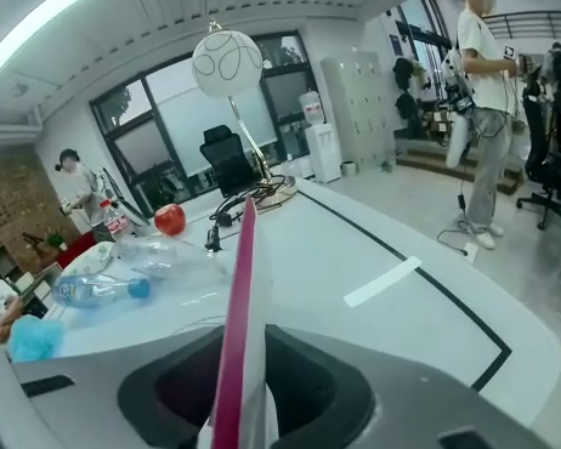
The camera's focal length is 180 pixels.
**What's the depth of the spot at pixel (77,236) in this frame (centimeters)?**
about 182.9 centimeters

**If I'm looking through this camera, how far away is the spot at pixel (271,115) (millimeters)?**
about 2792 millimeters

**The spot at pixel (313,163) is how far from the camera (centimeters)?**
about 286.6 centimeters

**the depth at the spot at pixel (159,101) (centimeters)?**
about 210.3 centimeters

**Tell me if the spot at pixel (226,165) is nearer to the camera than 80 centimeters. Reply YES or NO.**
NO

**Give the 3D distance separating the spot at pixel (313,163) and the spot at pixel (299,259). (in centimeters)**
about 286.8 centimeters

